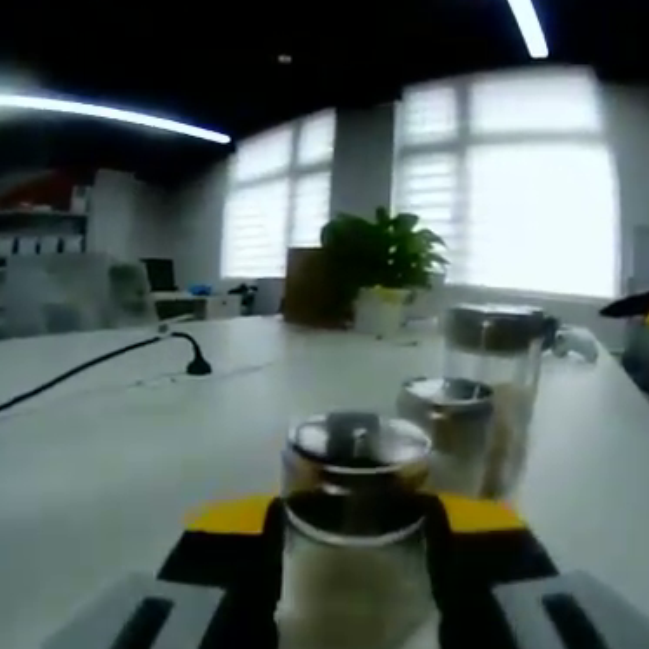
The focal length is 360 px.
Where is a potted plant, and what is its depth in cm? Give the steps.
Pixel: (385, 256)
Edge pixels: (338, 306), (410, 214)
Apparent span = √((410 - 338)² + (306 - 214)²) = 117 px
True span ≈ 35.0 cm
Distance = focal length · true span / apparent span = 360 · 35.0 / 117 = 107.7 cm
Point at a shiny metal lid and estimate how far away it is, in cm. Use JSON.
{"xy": [496, 329], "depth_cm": 20.1}
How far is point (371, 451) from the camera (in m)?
0.093
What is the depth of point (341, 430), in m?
0.104
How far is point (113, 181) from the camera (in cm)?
387.2
